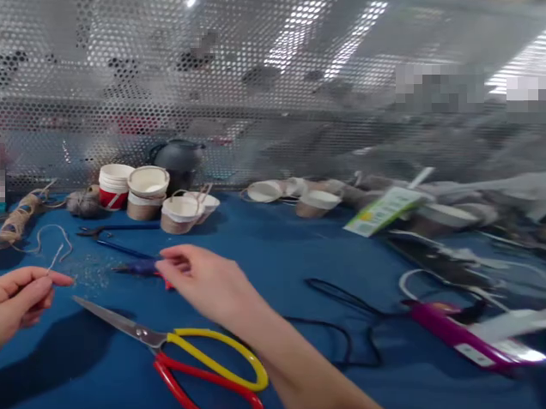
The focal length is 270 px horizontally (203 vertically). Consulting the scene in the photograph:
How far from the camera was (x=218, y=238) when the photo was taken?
59.6cm

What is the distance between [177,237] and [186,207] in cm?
8.1

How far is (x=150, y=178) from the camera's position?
53.8 cm

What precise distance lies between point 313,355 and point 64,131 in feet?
2.274

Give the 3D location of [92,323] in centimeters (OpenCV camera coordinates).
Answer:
(-17.6, 19.3, 28.0)

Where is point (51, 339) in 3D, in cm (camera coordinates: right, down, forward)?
(-20.3, 20.5, 23.4)

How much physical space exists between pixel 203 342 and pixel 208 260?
15.4 centimetres

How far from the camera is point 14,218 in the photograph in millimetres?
342

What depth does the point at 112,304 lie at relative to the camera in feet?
1.052

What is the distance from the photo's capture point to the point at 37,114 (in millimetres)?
537

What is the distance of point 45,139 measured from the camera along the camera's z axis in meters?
0.541

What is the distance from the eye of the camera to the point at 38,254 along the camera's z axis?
0.334 m

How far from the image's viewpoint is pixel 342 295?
1.833 ft

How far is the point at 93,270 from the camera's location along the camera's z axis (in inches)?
14.11

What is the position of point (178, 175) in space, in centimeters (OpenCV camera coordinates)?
(-15.1, -8.0, 58.0)
